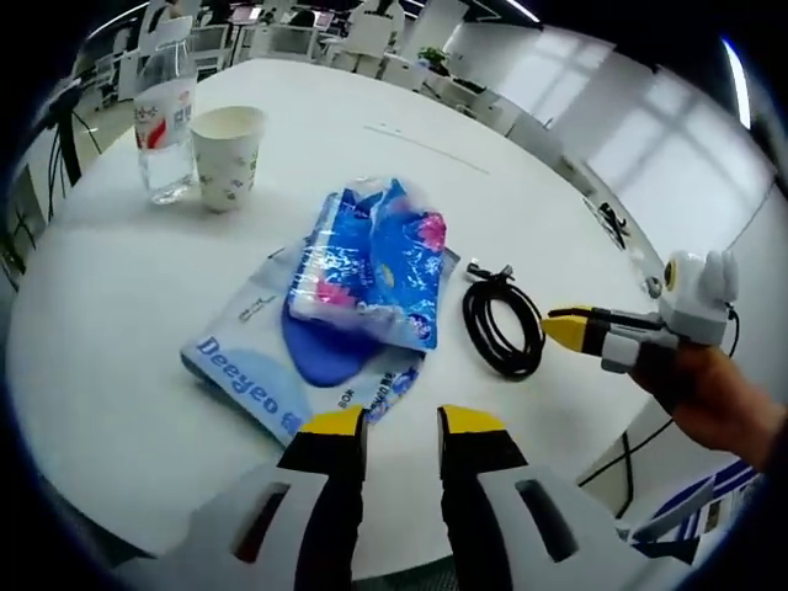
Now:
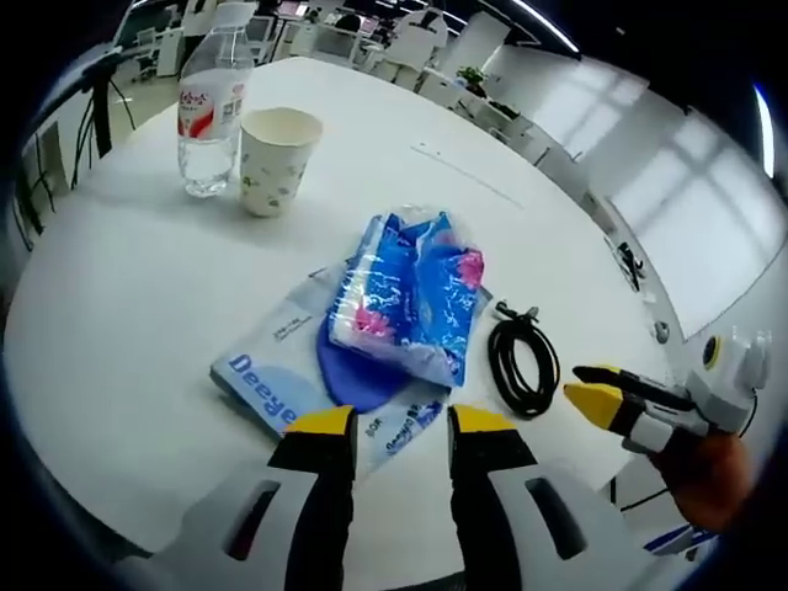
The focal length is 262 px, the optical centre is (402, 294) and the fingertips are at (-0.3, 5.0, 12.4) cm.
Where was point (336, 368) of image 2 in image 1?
[302, 343]
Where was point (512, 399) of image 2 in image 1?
[496, 360]
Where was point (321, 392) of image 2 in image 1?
[291, 368]
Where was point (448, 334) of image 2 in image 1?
[415, 298]
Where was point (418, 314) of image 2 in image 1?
[374, 277]
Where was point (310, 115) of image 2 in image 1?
[255, 107]
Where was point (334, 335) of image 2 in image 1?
[294, 309]
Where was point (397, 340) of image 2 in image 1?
[354, 305]
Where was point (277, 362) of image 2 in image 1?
[244, 343]
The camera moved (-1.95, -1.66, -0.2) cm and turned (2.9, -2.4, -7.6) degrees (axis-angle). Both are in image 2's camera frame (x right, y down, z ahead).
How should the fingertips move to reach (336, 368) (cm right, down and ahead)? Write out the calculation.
In image 1: (302, 343)
Lens distortion: too large to triangulate
Depth ≈ 15.7 cm
Right of the camera ≈ -4.2 cm
Down from the camera ≈ 4.7 cm
Offset = (right, down, depth) − fingertips = (-4.2, 4.7, 15.7) − (-0.3, 5.0, 12.4) = (-3.9, -0.3, 3.3) cm
If I closed now, would that point be between the fingertips? no
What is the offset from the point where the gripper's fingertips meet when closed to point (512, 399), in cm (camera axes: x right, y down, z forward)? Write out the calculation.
In image 1: (496, 360)
Lens distortion: too large to triangulate
Depth ≈ 21.0 cm
Right of the camera ≈ 10.1 cm
Down from the camera ≈ 9.6 cm
Offset = (right, down, depth) − fingertips = (10.1, 9.6, 21.0) − (-0.3, 5.0, 12.4) = (10.4, 4.6, 8.6) cm
If I closed now, would that point be between the fingertips? no
